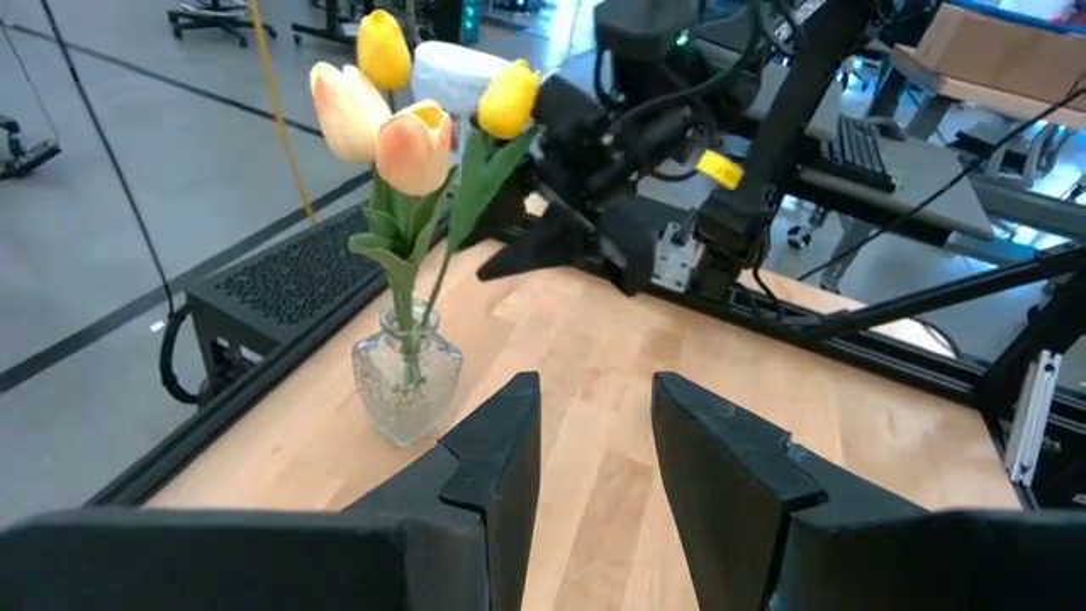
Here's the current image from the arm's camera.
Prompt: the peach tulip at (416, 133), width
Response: 3.1 cm

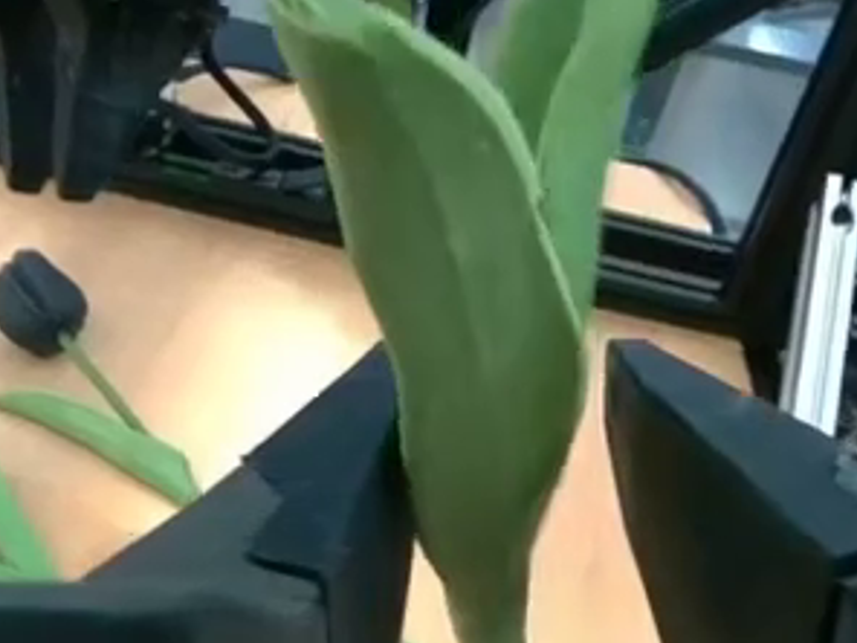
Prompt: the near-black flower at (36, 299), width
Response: 3.9 cm

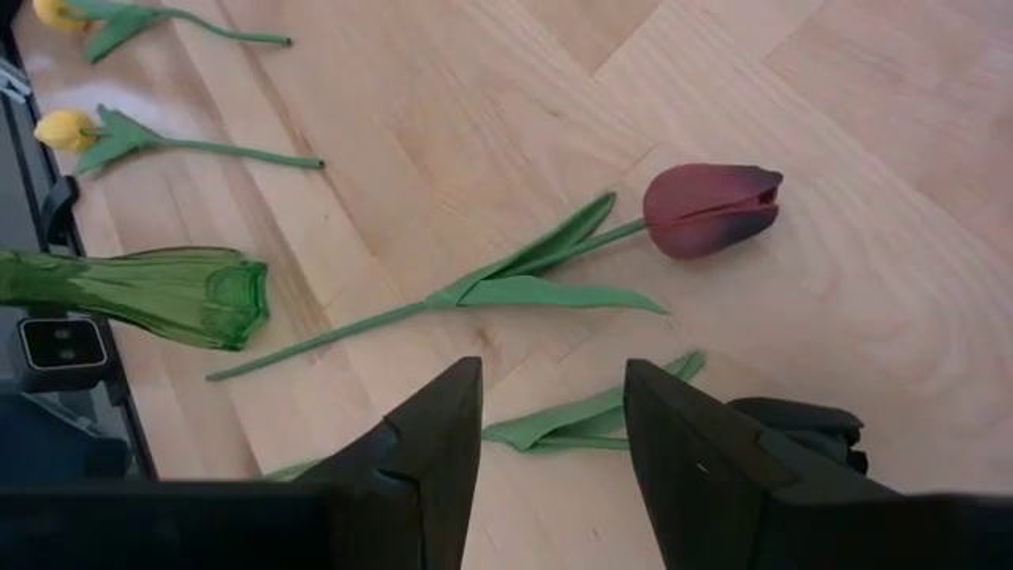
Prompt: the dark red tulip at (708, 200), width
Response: 3.0 cm

